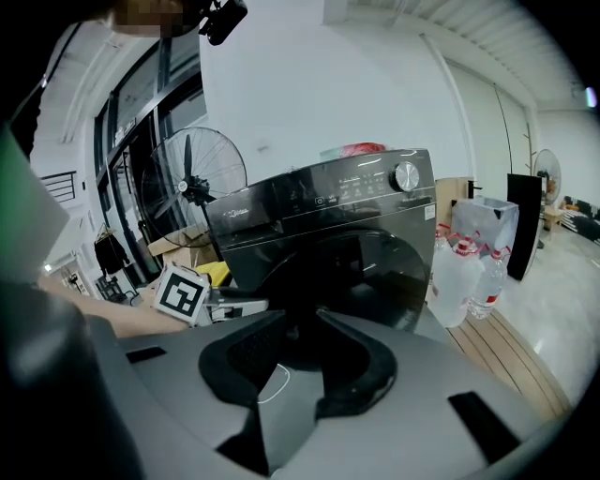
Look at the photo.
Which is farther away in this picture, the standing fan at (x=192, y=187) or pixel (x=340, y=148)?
standing fan at (x=192, y=187)
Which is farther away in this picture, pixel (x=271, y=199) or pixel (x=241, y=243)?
pixel (x=241, y=243)
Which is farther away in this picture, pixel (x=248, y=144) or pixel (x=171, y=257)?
pixel (x=171, y=257)
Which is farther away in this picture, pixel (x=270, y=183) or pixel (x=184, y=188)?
pixel (x=184, y=188)
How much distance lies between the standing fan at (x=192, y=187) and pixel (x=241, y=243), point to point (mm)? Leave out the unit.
728
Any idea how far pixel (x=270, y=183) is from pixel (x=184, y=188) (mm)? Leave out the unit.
740
